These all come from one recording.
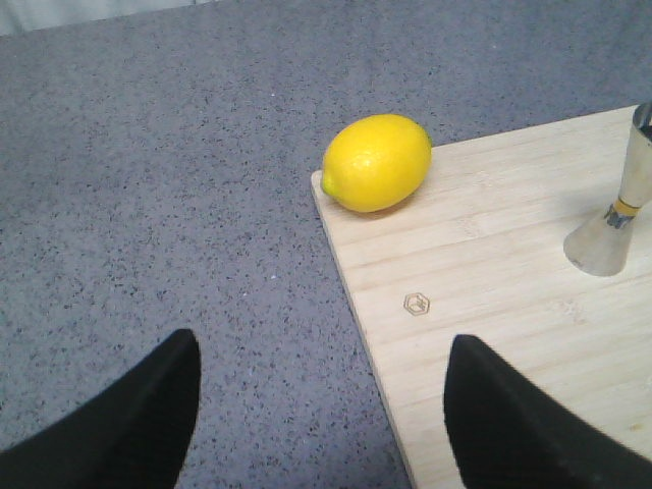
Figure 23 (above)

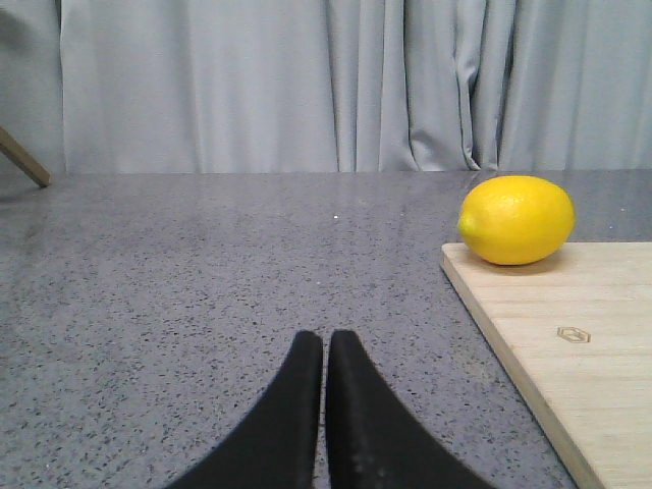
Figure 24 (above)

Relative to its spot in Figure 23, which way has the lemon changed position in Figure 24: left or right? Right.
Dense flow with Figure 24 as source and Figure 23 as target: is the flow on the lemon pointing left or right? Left.
